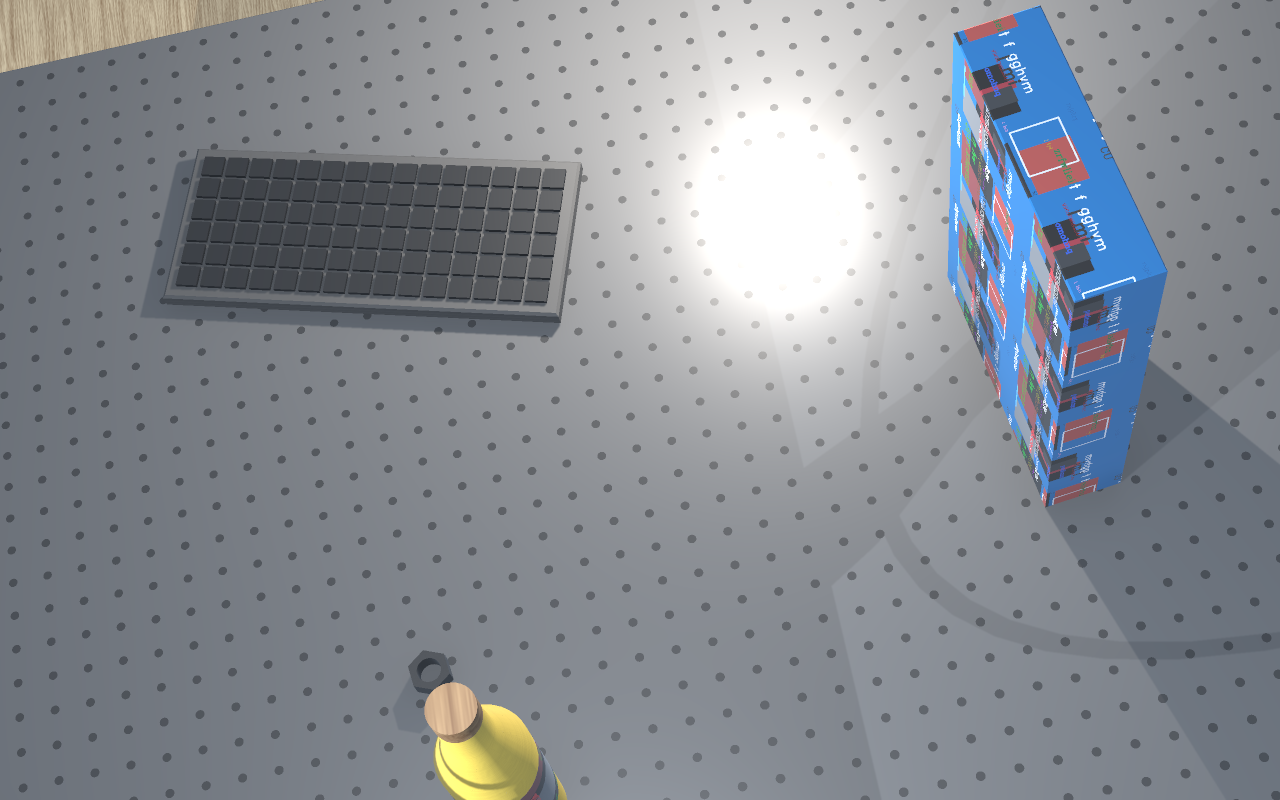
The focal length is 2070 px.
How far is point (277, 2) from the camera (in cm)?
274.8
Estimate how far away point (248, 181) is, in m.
1.57
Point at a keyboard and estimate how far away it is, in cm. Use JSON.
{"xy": [376, 235], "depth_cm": 153.9}
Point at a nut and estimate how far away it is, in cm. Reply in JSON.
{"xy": [423, 663], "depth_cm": 140.2}
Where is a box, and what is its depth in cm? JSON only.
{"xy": [1048, 255], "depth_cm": 115.7}
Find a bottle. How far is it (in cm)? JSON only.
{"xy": [486, 750], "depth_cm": 118.9}
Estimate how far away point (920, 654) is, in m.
1.37
